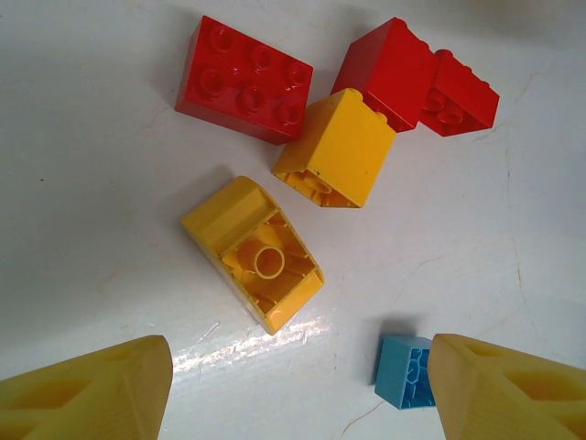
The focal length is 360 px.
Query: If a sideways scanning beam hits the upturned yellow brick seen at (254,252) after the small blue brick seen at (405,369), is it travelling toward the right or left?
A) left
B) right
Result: A)
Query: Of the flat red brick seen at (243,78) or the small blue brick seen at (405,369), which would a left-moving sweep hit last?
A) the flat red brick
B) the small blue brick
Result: A)
